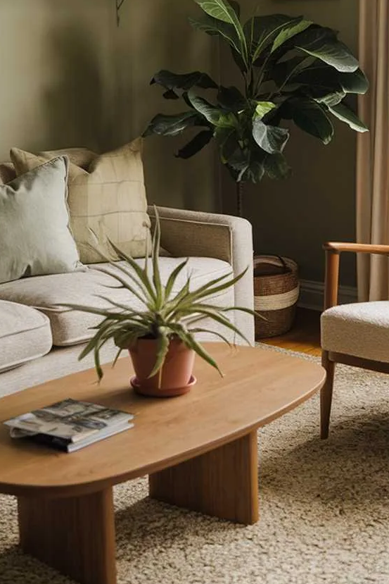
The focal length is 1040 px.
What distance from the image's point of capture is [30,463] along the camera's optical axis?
229 centimetres

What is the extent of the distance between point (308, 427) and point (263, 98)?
1607 mm

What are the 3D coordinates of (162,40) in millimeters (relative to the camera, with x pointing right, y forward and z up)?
(-158, 4936, 1209)

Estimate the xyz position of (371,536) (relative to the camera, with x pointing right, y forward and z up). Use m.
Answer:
(0.46, 2.76, -0.63)

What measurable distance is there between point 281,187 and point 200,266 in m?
1.29

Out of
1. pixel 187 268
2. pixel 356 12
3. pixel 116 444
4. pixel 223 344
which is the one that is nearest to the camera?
pixel 116 444

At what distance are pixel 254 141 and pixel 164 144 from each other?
0.90 m

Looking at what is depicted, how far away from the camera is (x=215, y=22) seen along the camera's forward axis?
14.4 ft

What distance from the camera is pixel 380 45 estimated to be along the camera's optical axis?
14.2 feet

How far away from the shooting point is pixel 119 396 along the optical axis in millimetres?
2699

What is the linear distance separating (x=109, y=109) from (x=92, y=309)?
91.8 inches

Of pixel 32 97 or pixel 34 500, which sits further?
pixel 32 97

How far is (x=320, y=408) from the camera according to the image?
355 cm

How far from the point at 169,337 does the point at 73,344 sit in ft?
2.93

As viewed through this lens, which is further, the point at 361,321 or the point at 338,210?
the point at 338,210

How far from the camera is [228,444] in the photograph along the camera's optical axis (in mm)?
2788

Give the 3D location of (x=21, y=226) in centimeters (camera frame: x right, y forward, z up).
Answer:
(-61, 369, 23)

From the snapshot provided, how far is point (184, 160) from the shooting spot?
16.8 feet

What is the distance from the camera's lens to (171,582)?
8.43 feet

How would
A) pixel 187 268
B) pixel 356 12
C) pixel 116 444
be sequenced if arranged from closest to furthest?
pixel 116 444 → pixel 187 268 → pixel 356 12

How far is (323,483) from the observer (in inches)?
121

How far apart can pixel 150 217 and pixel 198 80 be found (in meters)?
0.64

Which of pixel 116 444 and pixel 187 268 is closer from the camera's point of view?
pixel 116 444
